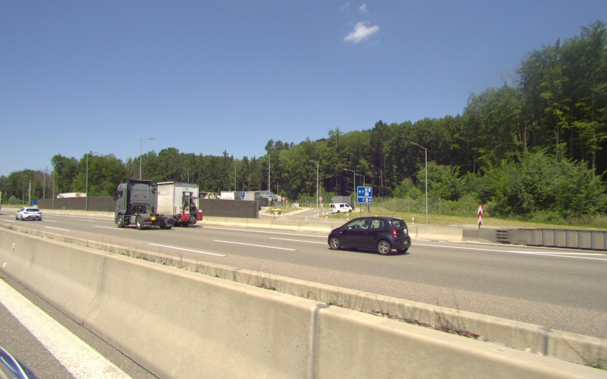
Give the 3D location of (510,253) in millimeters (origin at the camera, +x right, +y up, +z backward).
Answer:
(9255, -2799, -15996)

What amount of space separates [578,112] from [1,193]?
95075mm

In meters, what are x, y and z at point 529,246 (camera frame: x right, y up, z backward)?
(11.72, -2.91, -18.56)

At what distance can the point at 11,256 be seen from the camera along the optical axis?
795 centimetres

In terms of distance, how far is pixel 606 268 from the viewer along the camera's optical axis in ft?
38.5

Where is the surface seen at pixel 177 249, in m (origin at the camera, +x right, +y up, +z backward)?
(-5.26, -2.44, -15.21)

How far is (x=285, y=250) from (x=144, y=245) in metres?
6.65

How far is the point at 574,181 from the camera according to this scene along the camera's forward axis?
1408 inches

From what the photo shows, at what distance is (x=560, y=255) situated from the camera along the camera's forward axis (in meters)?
15.3

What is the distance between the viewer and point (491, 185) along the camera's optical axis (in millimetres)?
48018

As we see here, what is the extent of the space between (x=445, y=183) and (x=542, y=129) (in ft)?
70.2

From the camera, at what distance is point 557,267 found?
11653mm

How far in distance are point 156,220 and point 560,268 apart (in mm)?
23415

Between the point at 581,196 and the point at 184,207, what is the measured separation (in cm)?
3765

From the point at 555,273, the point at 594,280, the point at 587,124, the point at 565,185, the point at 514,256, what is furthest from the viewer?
the point at 587,124

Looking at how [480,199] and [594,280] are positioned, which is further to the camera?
[480,199]

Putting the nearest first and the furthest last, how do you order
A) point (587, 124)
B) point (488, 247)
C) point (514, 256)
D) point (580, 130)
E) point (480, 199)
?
point (514, 256) < point (488, 247) < point (480, 199) < point (587, 124) < point (580, 130)

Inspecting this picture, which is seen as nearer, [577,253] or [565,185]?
[577,253]

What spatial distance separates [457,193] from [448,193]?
351 centimetres

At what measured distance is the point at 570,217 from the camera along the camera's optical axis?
1411 inches

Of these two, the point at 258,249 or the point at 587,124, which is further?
the point at 587,124

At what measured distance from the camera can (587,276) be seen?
10.00 meters

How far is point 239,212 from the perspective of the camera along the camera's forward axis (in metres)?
47.1
